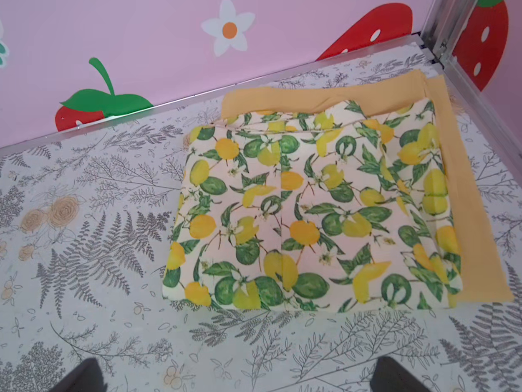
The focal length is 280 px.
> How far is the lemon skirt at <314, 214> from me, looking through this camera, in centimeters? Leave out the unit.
23.5
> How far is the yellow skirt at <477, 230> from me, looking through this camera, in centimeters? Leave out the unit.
24.3
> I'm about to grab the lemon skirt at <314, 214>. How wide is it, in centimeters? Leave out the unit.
22.7
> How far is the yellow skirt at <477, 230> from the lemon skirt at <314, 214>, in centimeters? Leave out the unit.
14.4
